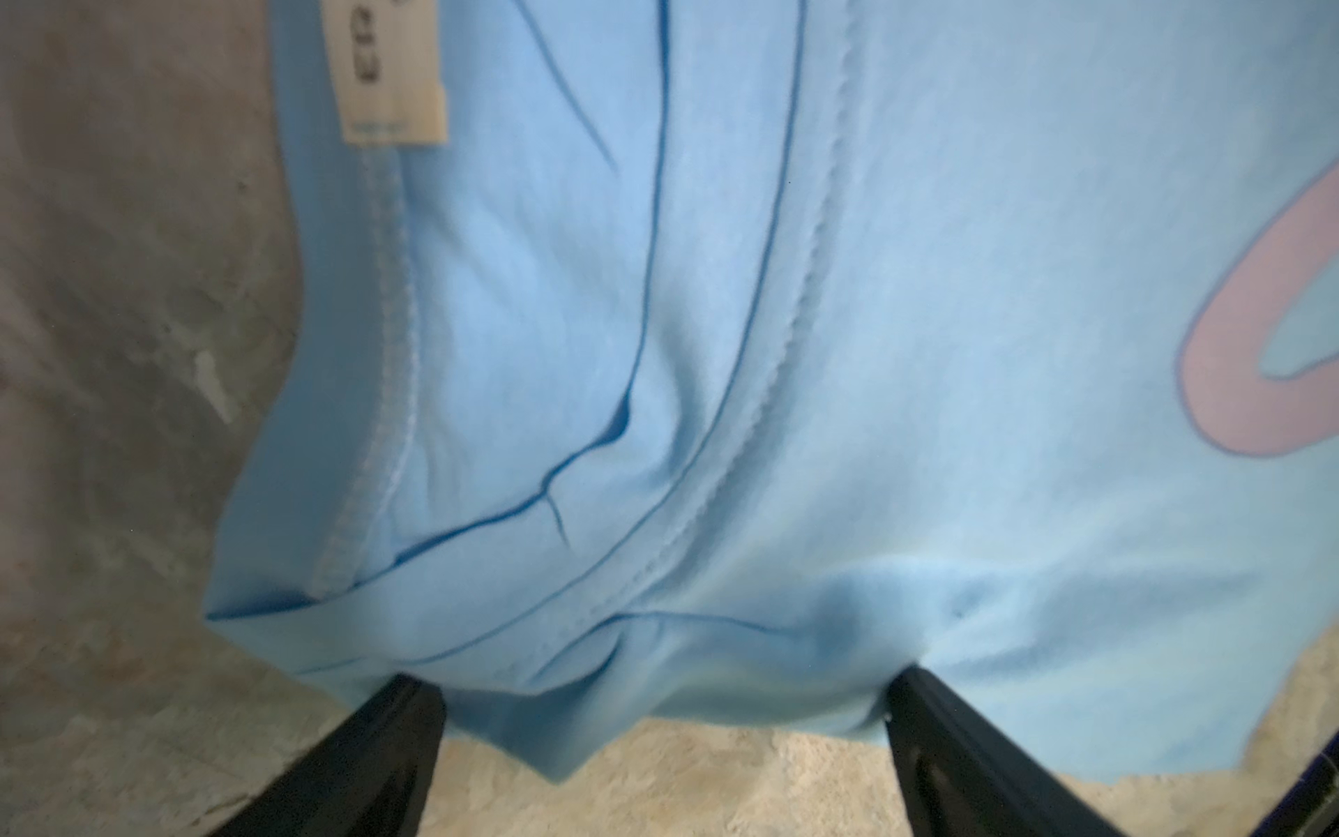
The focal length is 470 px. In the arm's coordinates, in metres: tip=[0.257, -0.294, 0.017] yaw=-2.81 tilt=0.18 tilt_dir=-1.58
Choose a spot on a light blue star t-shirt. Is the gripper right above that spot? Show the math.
Light blue star t-shirt: pixel (816, 364)
Spot straight below the gripper: (664, 684)
Offset right in the image ≈ 0.021 m
Offset up in the image ≈ 0.064 m
Image right, in the arm's axes = (cos(yaw), sin(yaw)) = (cos(-2.81), sin(-2.81)) = (-0.946, -0.326)
Image up, in the arm's axes = (-sin(yaw), cos(yaw)) = (0.326, -0.946)
Move = offset right · image right + offset up · image up = 0.021 · (-0.946, -0.326) + 0.064 · (0.326, -0.946) = (0.001, -0.067) m
Target = tip + move = (0.257, -0.294) + (0.001, -0.067) = (0.258, -0.361) m
Length of the move = √(0.001² + (-0.067)²) = 0.067 m
Lined up (within 0.02 m)? 0.067 ≥ 0.02, so no
